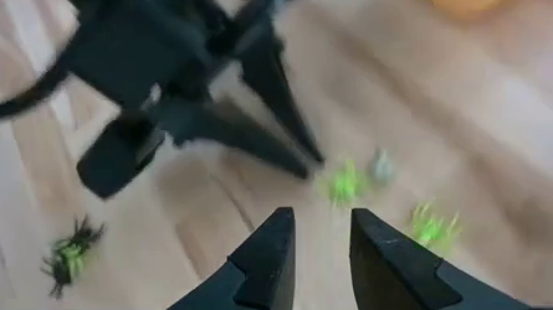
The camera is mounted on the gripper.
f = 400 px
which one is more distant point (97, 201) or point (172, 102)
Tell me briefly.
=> That's point (97, 201).
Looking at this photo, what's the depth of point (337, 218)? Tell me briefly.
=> Somewhere near 23.1 cm.
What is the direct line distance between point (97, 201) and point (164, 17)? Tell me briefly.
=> Looks like 18.7 cm.
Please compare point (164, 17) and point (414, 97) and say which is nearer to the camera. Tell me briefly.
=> Should be point (164, 17).
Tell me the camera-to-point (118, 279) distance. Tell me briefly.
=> 27.1 cm.
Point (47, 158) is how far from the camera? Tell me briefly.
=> It's about 33.4 cm away.
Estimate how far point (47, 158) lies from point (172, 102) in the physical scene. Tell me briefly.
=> That's roughly 18.0 cm.
